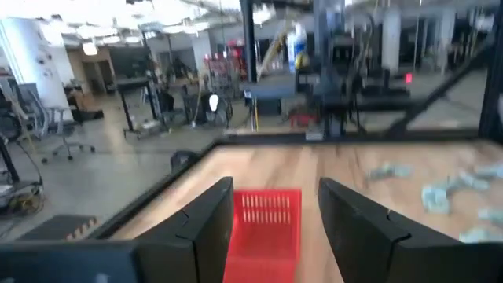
For a straight-on approach to the red basket at (255, 266), shift the end effector 8mm to the left and 161mm down.
The red basket at (255, 266) lies at roughly 271mm from the camera.
